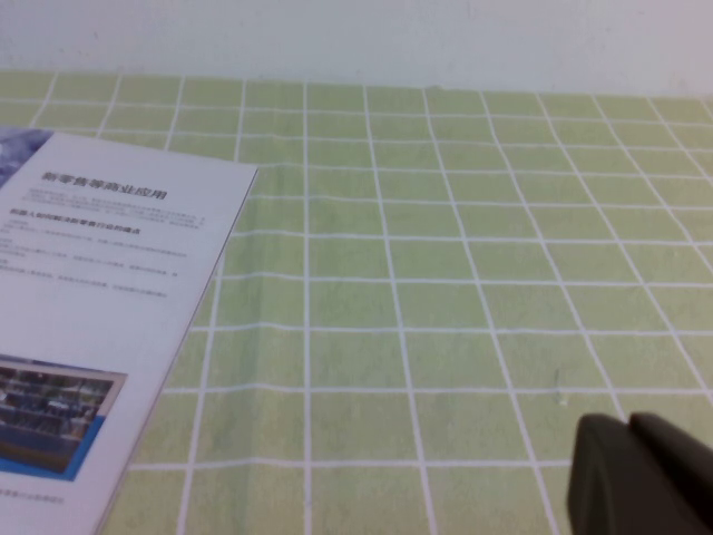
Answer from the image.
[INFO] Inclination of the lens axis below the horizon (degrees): 40 deg
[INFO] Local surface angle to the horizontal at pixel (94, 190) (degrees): 2 deg
